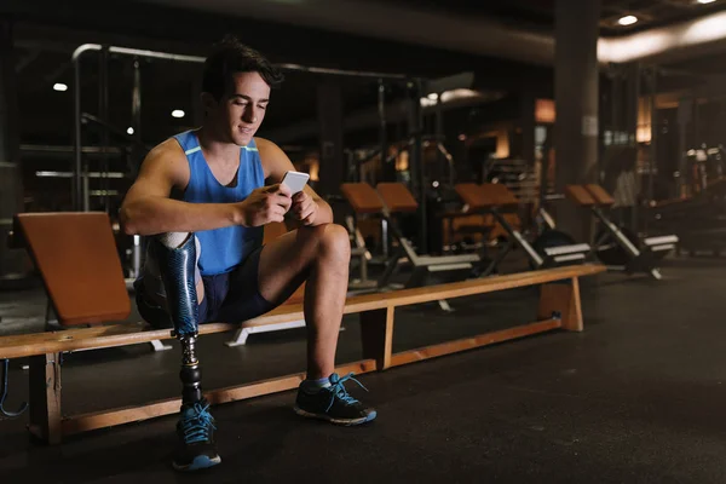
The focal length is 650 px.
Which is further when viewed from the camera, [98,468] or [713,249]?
[713,249]

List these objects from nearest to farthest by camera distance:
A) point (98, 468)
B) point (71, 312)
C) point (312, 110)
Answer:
point (98, 468)
point (71, 312)
point (312, 110)

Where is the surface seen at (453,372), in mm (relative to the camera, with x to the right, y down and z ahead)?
(338, 488, 2449)

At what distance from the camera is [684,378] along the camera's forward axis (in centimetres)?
230

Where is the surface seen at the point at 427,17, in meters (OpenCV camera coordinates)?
(0.71, -2.45, 7.11)

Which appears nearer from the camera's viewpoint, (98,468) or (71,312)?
(98,468)

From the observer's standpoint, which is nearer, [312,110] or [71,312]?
[71,312]

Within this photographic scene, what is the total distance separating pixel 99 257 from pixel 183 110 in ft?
36.7

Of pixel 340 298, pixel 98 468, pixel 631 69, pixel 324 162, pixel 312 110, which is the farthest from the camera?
pixel 312 110

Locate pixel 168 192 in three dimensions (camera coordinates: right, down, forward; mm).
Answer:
(-483, -122, 1623)

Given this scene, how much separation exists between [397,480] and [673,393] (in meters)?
1.14

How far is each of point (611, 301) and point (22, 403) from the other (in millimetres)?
3404

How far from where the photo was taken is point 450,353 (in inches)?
108

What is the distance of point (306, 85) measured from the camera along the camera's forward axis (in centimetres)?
1112

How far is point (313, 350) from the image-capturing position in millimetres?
1851

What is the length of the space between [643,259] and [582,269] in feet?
9.06

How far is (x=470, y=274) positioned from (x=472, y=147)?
1007cm

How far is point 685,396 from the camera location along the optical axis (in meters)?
2.07

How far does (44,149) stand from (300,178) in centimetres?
515

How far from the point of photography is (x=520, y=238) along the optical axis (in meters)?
5.01

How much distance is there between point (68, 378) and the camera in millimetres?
2514

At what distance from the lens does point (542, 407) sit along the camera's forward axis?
1.98 m

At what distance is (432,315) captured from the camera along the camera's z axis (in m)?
3.85
